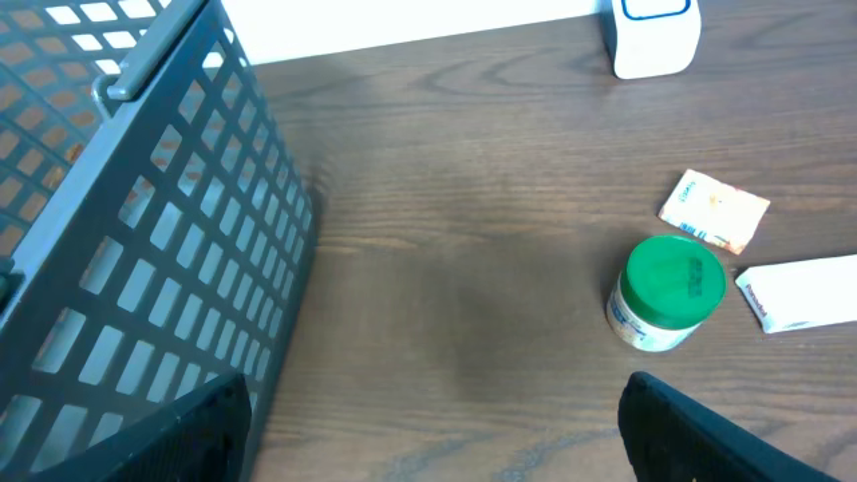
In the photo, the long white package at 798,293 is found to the right of the gripper.
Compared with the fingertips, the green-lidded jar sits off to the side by 0.17 meters right.
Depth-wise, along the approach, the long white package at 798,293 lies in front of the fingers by 0.22 meters.
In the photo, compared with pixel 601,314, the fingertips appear lower.
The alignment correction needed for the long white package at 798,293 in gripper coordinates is 0.29 meters right and 0.12 meters down.
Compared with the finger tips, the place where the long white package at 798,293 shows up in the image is higher.
